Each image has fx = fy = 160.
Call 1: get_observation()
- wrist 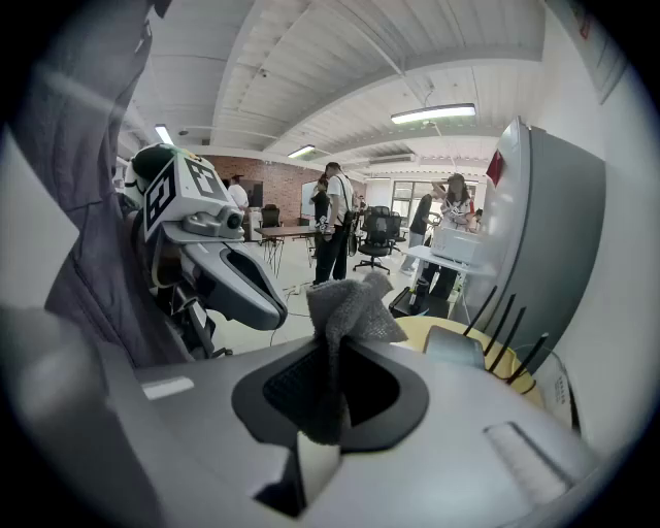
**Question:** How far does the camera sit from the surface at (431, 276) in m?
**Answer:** 1.73 m.

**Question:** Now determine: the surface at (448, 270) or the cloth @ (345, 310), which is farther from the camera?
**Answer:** The surface at (448, 270).

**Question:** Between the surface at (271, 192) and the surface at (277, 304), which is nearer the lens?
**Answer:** The surface at (277, 304).

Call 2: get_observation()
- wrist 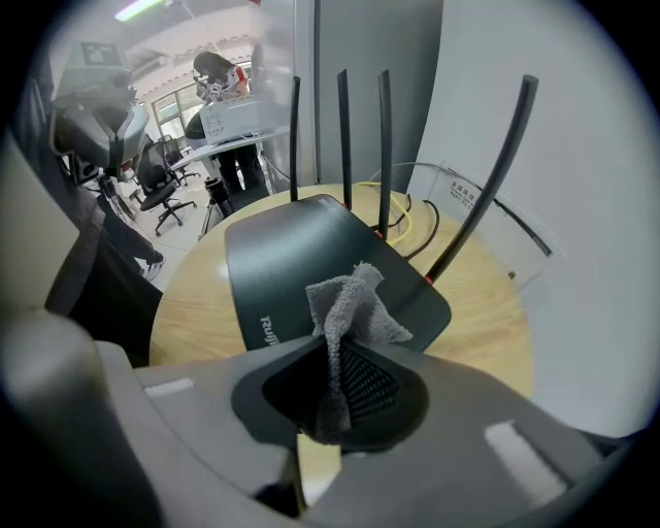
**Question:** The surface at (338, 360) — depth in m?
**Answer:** 0.09 m.

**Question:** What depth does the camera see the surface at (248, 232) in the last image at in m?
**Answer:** 0.19 m.

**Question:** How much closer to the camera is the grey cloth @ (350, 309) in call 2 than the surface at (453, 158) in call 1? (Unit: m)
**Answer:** 2.82 m.

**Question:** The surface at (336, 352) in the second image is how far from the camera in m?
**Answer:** 0.09 m.

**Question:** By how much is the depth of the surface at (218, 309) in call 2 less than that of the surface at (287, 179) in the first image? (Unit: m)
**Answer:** 4.17 m.

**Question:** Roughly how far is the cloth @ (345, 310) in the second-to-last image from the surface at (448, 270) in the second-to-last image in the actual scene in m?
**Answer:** 1.98 m.

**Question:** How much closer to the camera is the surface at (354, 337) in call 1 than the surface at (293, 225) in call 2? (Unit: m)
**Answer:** 0.10 m.

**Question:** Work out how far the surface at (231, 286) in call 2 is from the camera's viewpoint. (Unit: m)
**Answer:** 0.14 m.

